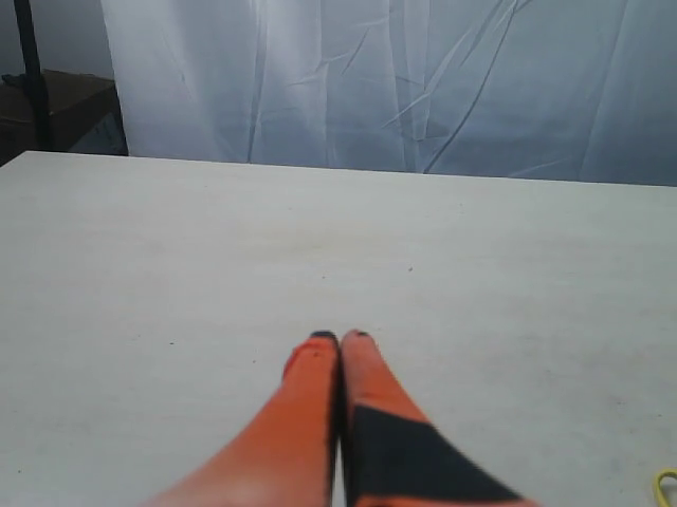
[request] Estimate the distance from the camera to the point at [567, 128]. Answer in cm. Use a full sentence.
[reply] The point at [567, 128] appears at a camera distance of 79.4 centimetres.
[request] How far off is the point at [629, 400] from whoever took this picture (cm)? Use a full sentence.
[reply] Seen from the camera, the point at [629, 400] lies at a depth of 35.9 centimetres.
[request] From where the camera sits, does the point at [499, 467] lie nearer than the point at [510, 396]? (Y/N)
[reply] Y.
